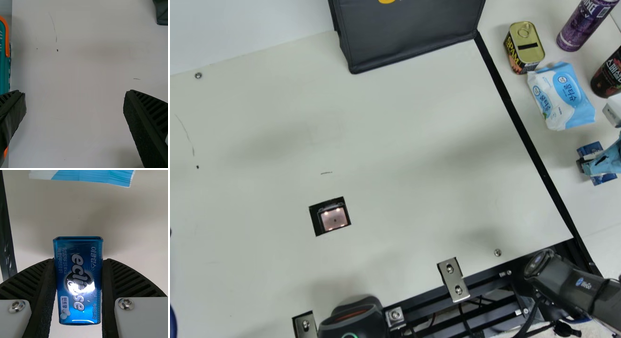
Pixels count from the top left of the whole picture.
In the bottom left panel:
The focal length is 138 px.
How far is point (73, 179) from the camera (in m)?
0.138
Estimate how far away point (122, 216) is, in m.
0.149
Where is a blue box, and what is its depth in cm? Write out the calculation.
Position in the image: (79, 292)
Edge pixels: (77, 236), (77, 325)
Size in the image = 325 − 236 = 89 px
Physical size ≈ 7.4 cm
Depth = focal length × physical size ÷ size in the image = 138 × 7.4 ÷ 89 = 11.5 cm
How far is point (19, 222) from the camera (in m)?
0.147
